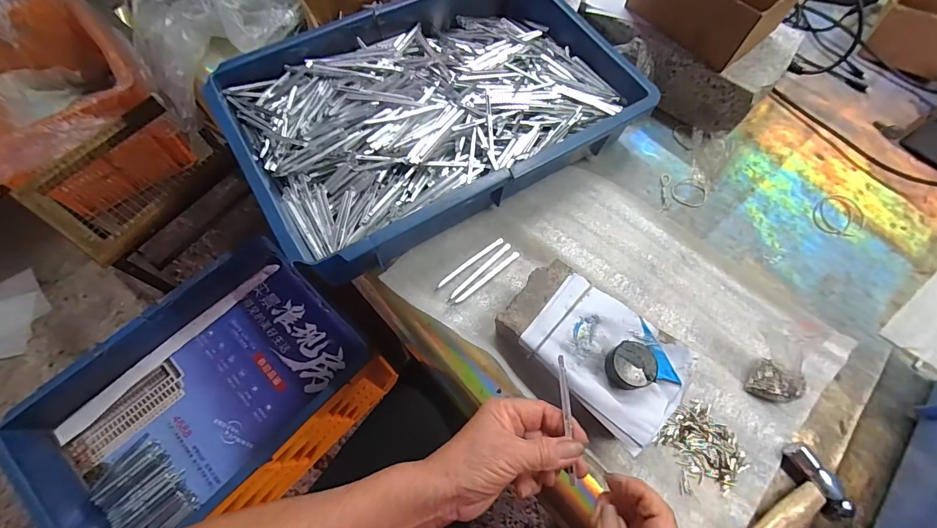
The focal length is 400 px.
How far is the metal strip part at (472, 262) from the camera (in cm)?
43.1
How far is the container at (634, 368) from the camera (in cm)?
34.4
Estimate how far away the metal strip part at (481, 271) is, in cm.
43.1
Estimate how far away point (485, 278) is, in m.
0.423
